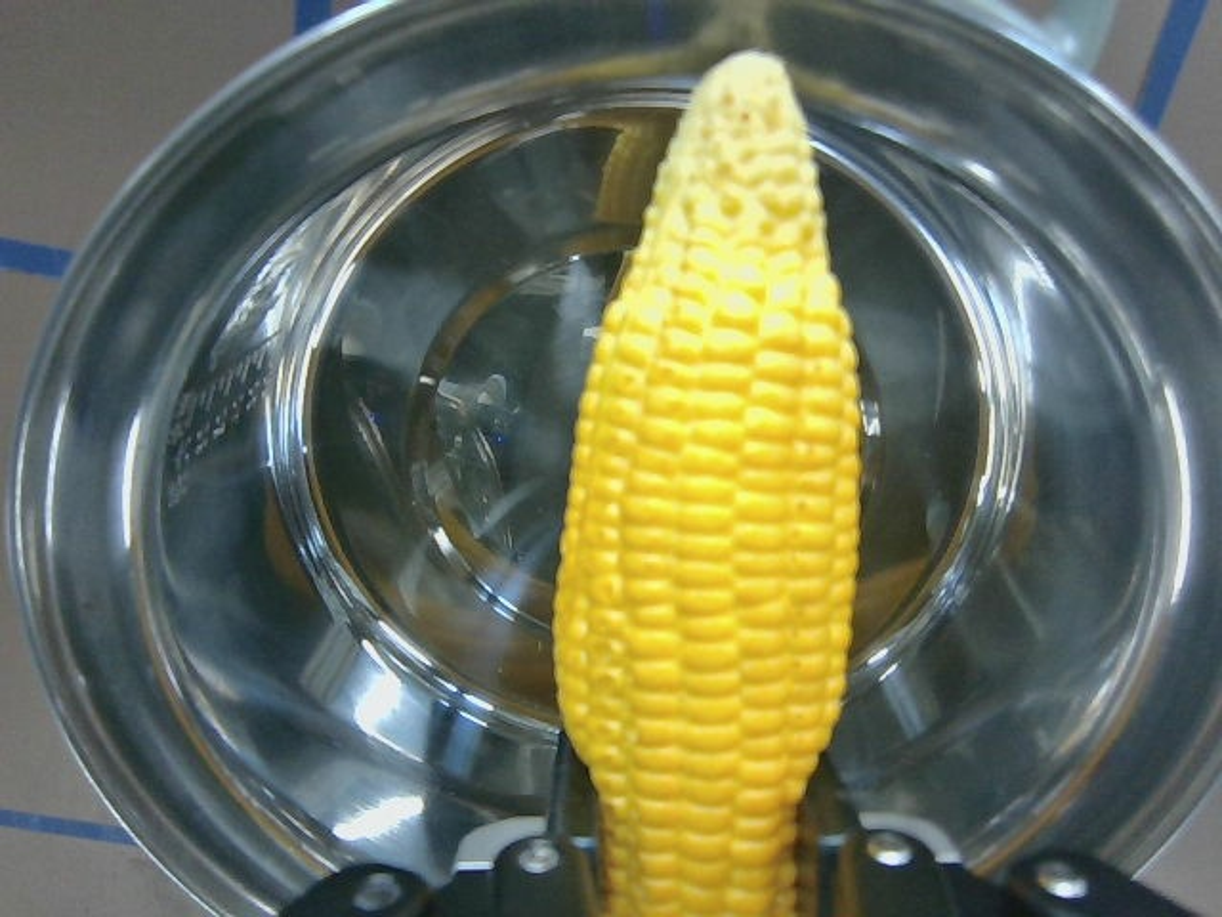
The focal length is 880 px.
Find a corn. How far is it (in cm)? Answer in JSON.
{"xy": [707, 577], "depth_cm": 12.0}
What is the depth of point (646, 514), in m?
0.12
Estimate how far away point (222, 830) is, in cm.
19.4
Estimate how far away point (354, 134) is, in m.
0.14
